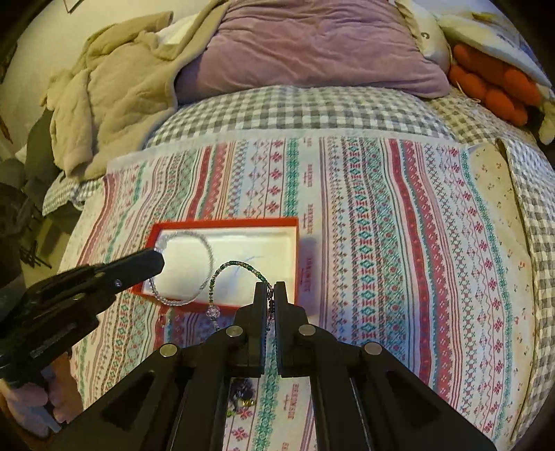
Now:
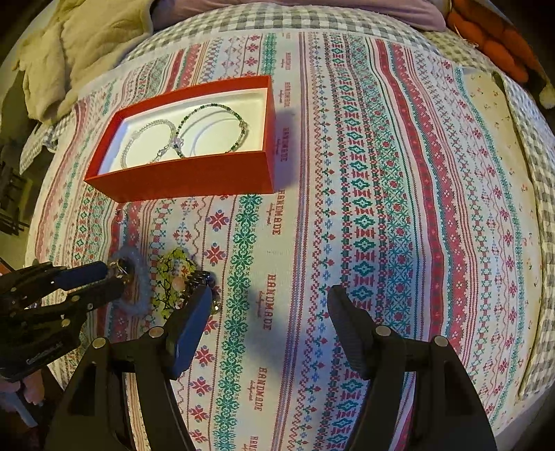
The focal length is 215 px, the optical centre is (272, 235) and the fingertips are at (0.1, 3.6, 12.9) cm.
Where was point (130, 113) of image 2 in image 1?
[168, 227]
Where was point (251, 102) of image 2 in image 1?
[281, 240]
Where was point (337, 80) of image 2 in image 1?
[354, 201]
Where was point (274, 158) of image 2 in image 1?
[298, 289]
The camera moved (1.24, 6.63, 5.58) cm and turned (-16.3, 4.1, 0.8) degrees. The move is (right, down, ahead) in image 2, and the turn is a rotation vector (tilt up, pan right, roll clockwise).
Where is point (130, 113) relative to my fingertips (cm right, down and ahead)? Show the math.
Match in image 1: (168, 227)
Lens distortion: too large to triangulate
Depth ≈ 18.2 cm
Right of the camera ≈ -16.9 cm
Down from the camera ≈ -14.4 cm
From the fingertips = (right, down, depth) − fingertips = (-16.9, -14.4, 18.2) − (0.1, 3.6, 12.9) = (-17.0, -18.0, 5.3) cm
Between the fingers? no
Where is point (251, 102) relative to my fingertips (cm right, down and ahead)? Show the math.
Match in image 1: (281, 240)
Lens distortion: too large to triangulate
Depth ≈ 17.6 cm
Right of the camera ≈ -2.0 cm
Down from the camera ≈ -12.7 cm
From the fingertips = (right, down, depth) − fingertips = (-2.0, -12.7, 17.6) − (0.1, 3.6, 12.9) = (-2.1, -16.3, 4.7) cm
Between the fingers? no
